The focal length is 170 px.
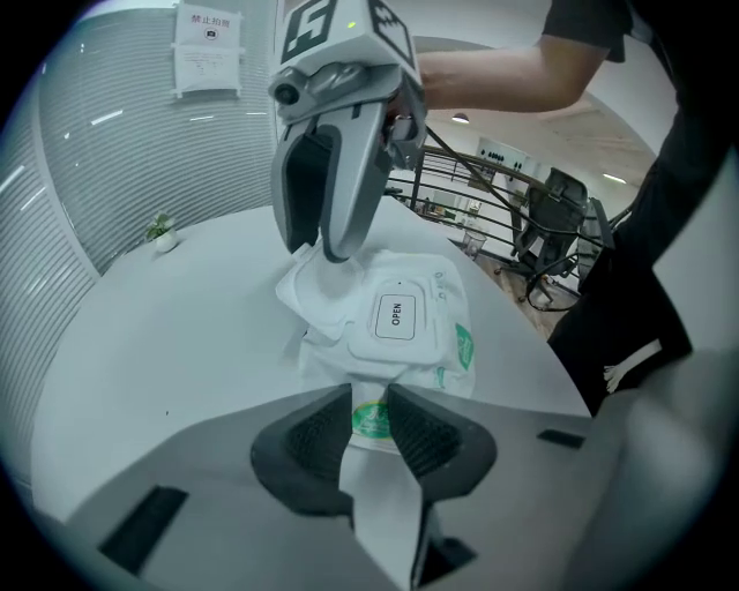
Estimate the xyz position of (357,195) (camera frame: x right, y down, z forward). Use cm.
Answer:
(-0.7, -5.6, 8.7)

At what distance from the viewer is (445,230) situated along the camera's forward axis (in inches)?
76.48

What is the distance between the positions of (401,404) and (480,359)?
112 mm

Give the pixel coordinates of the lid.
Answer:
(394,315)

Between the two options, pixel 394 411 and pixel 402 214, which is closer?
pixel 394 411

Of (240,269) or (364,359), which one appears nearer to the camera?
(364,359)

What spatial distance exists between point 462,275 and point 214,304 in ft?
1.116

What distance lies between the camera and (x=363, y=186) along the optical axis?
8.7cm

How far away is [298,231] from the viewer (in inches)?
4.66

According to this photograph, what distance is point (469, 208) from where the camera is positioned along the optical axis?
2229 mm

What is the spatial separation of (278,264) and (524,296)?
7.041ft

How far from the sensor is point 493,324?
0.603 ft

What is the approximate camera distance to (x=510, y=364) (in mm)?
146

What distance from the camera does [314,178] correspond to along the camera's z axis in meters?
0.123

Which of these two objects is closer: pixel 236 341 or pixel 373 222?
pixel 236 341

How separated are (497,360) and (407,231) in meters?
0.279

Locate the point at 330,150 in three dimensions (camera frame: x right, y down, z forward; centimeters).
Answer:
(-3.2, -11.8, 11.4)

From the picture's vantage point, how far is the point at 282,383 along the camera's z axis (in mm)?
118
